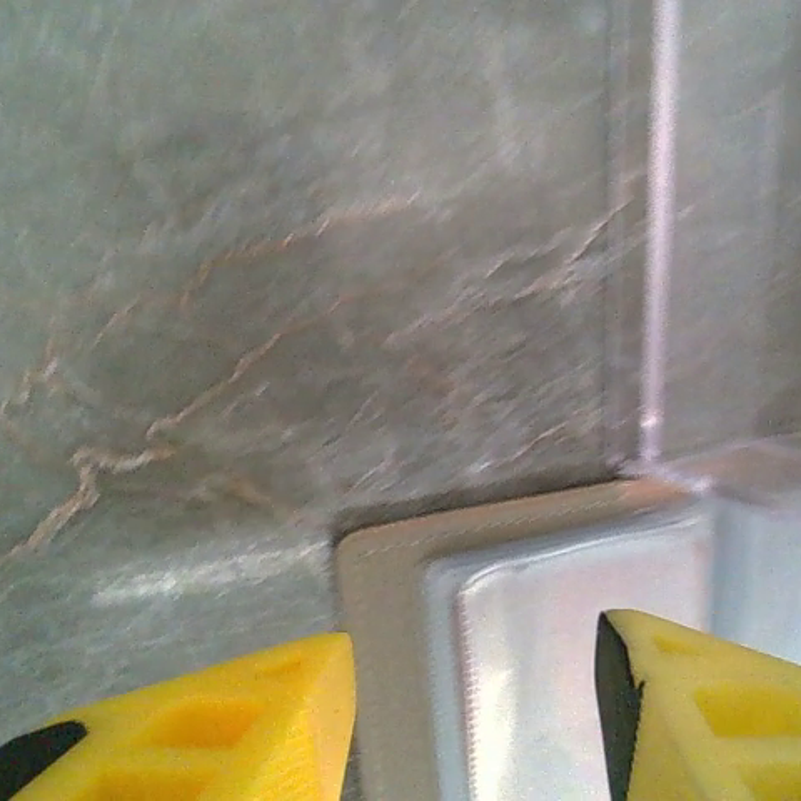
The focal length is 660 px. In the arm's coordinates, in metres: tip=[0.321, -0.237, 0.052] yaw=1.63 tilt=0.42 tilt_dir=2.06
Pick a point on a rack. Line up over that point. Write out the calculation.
Rack: pixel (758, 334)
Going straight down, the gripper lands at: (403, 534)
Error right in the picture ≈ 0.080 m
Error up in the picture ≈ 0.032 m
Picture right, in the arm's axes = (cos(yaw), sin(yaw)) = (cos(1.63), sin(1.63)) = (-0.059, 0.998)
Picture up, in the arm's axes = (-sin(yaw), cos(yaw)) = (-0.998, -0.059)
Move = error right × picture right + error up × picture up = 0.080 × (-0.059, 0.998) + 0.032 × (-0.998, -0.059) = (-0.037, 0.078) m
Target = tip + move = (0.321, -0.237) + (-0.037, 0.078) = (0.284, -0.159) m
Length of the move = √((-0.037)² + 0.078²) = 0.086 m
Lined up before moving (within 0.02 m)? 0.086 ≥ 0.02, so no
